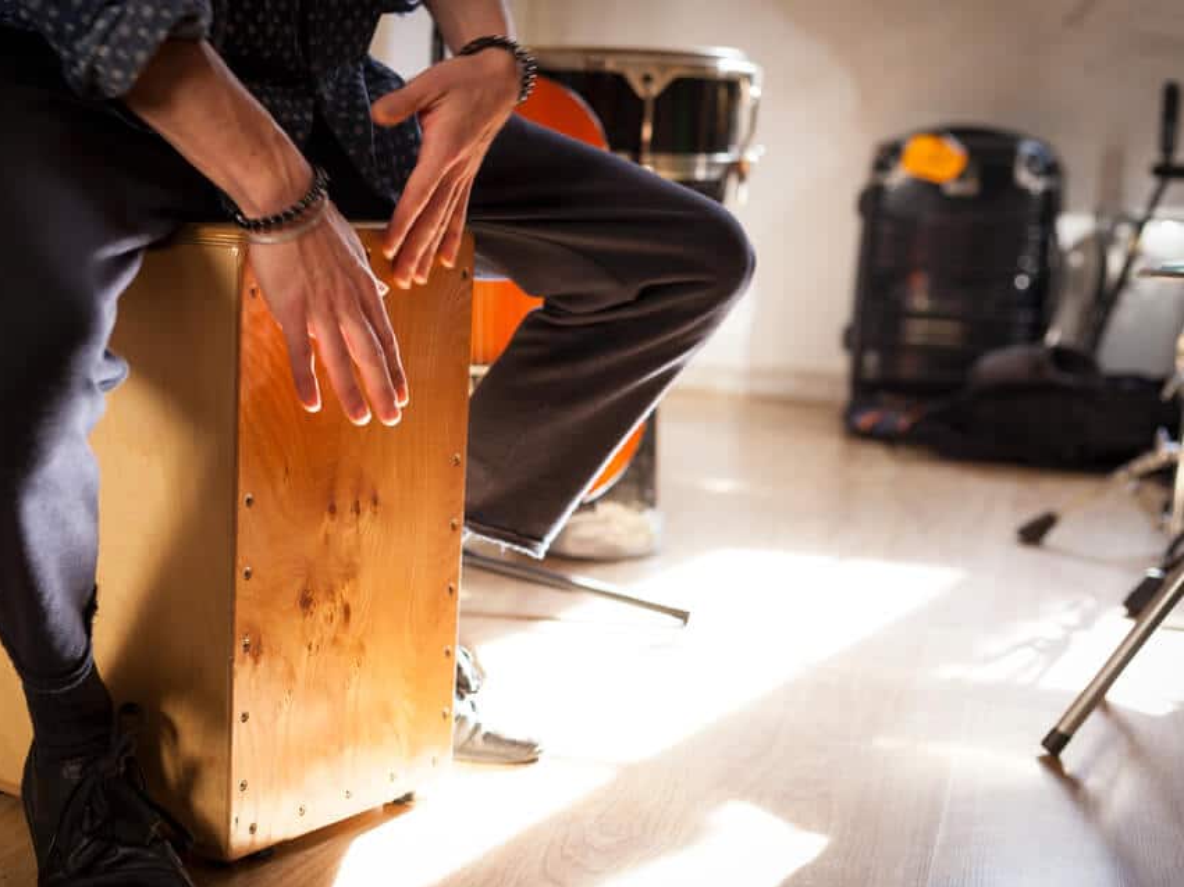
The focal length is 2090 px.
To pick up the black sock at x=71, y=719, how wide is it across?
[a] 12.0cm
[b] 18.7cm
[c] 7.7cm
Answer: [c]
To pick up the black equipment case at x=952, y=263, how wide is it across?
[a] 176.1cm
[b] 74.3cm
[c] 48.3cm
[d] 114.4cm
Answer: [c]
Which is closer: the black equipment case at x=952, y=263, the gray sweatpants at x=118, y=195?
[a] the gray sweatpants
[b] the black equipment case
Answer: [a]
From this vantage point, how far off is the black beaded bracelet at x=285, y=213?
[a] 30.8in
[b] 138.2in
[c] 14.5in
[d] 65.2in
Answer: [d]
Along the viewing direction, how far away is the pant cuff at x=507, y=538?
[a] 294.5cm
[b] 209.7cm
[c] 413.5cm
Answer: [b]
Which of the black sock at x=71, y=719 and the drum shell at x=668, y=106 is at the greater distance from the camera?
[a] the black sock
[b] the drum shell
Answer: [b]
